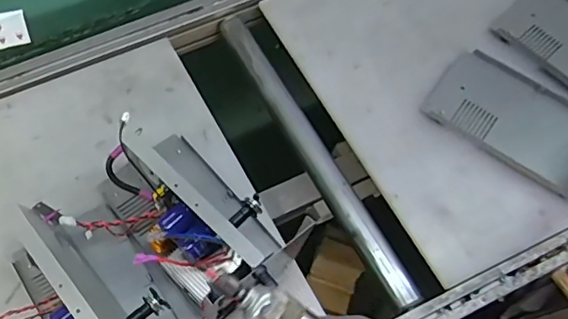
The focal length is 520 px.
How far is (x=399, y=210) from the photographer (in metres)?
0.85

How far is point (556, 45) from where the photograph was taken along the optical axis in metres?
1.03

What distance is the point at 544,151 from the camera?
3.183 ft

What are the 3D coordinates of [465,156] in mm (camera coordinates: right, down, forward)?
(283, 1, 895)

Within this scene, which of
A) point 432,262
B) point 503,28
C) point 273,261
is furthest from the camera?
point 503,28

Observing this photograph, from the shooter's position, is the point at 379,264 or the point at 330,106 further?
the point at 330,106

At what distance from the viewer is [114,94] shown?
2.851 feet

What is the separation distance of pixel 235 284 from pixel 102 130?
514mm

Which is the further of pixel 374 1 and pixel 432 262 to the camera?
pixel 374 1

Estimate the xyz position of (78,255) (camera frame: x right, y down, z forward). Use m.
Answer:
(-0.282, 0.131, 0.670)

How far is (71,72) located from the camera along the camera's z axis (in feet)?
2.89

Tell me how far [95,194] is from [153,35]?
34.1cm

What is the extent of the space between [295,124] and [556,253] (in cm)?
44.3

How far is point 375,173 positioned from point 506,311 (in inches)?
16.36

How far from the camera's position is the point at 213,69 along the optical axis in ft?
3.52

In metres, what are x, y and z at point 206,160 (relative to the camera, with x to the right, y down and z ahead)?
(-0.127, 0.003, 0.831)

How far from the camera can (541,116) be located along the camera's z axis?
0.97 meters

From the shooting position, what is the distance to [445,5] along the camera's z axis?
103.8cm

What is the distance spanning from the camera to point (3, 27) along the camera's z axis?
0.87 metres

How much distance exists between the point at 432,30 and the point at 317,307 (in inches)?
21.62

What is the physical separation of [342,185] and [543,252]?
314mm

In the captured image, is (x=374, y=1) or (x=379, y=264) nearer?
(x=379, y=264)

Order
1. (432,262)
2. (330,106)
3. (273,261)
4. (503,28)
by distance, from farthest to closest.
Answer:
(503,28), (330,106), (432,262), (273,261)
